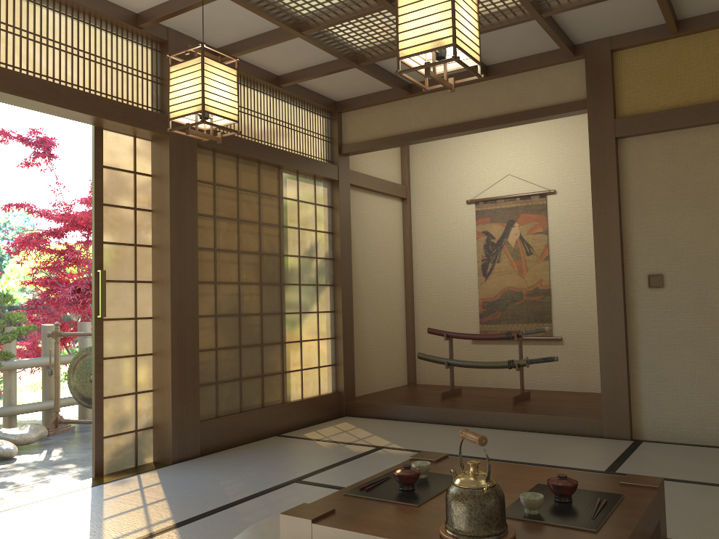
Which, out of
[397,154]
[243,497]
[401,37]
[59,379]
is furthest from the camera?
[397,154]

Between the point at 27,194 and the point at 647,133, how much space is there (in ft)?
28.9

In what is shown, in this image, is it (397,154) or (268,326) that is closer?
(268,326)

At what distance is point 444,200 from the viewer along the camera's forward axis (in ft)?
23.3

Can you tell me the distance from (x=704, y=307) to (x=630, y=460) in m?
1.25

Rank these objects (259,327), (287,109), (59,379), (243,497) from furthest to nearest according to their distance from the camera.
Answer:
(59,379), (287,109), (259,327), (243,497)

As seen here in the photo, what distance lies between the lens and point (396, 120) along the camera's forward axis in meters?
5.90

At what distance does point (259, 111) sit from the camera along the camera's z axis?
17.6 ft

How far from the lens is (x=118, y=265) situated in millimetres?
4270

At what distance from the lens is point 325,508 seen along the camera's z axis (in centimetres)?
212

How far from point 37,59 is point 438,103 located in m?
3.22

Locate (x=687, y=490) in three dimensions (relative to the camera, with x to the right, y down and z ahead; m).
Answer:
(1.72, 1.16, 3.39)

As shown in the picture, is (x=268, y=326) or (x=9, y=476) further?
(x=268, y=326)

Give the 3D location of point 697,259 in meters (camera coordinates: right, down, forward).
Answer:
(2.38, -0.07, 4.53)

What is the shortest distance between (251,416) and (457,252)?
3.06 metres

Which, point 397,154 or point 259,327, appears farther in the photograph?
point 397,154

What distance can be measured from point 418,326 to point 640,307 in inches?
114

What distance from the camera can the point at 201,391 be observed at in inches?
184

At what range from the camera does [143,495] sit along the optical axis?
3.57m

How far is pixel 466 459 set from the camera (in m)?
2.78

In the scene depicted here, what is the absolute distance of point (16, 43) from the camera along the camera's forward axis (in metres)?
3.65

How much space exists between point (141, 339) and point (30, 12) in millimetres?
2120

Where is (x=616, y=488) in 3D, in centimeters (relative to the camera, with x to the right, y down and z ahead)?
(91, 78, 230)
